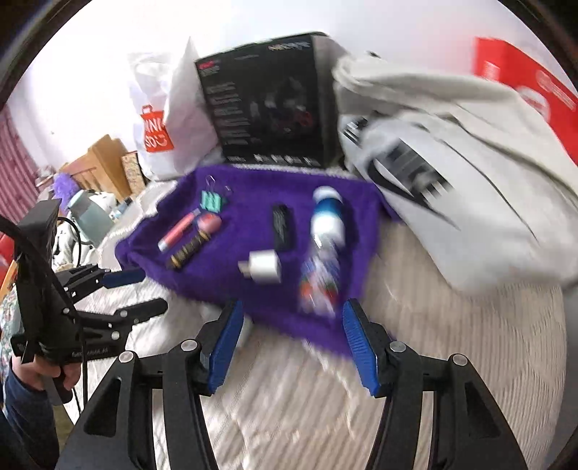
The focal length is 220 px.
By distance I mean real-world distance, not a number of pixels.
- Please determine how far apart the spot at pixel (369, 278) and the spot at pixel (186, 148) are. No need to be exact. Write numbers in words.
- Thirty-nine centimetres.
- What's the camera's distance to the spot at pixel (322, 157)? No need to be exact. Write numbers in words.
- Thirty-five centimetres.
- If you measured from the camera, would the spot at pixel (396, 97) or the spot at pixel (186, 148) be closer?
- The spot at pixel (396, 97).
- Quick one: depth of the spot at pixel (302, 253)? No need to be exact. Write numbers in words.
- Twenty-six centimetres.
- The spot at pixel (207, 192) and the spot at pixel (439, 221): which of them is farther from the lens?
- The spot at pixel (207, 192).
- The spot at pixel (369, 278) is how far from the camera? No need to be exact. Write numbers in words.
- Twenty-four centimetres.
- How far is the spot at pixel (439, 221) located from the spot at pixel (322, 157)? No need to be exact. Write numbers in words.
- Twenty-three centimetres.
